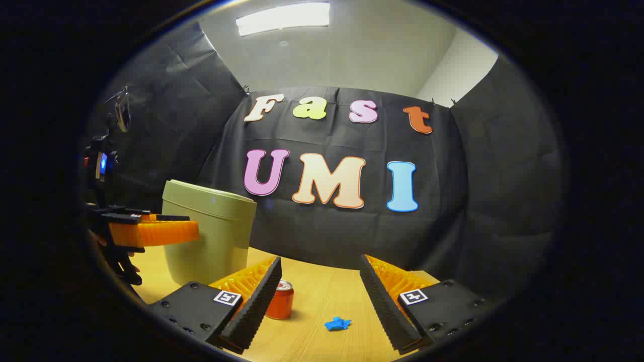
Question: How far apart are the table seen at (322, 287) and the surface at (440, 184) in real space, point to point, in m?
Answer: 0.810

Question: How far apart are the bin seen at (212, 237) and the surface at (315, 107) in real space, point to point, in m?
Answer: 1.110

Question: How far apart are the surface at (377, 221) and the surface at (254, 288) in real space, point to point, in m?
Answer: 0.716

Question: How far apart are the surface at (365, 117) and the surface at (325, 303) in real space, point to point, in m?
Answer: 1.112

